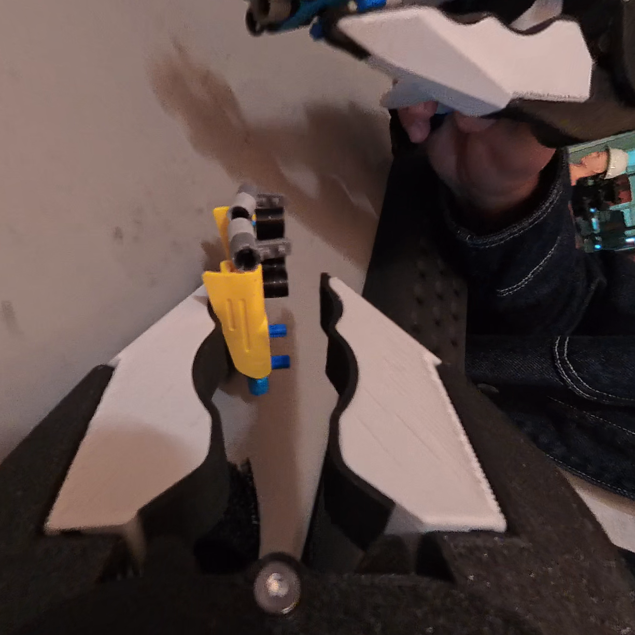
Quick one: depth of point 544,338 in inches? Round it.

~13 in

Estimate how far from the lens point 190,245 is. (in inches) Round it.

~6 in

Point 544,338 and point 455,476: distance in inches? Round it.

~11 in

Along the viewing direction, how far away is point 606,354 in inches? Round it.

~12 in

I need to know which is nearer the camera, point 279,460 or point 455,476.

point 455,476

